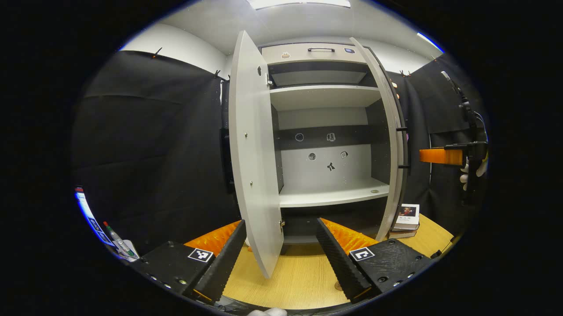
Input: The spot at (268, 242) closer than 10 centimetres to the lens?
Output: no
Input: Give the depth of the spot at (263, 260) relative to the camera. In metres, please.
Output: 0.246 metres
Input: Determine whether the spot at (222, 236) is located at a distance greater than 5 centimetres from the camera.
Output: yes
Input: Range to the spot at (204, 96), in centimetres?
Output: 82.0 centimetres
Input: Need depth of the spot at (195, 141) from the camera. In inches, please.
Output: 31.3 inches
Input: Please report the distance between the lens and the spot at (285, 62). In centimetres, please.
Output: 41.9 centimetres
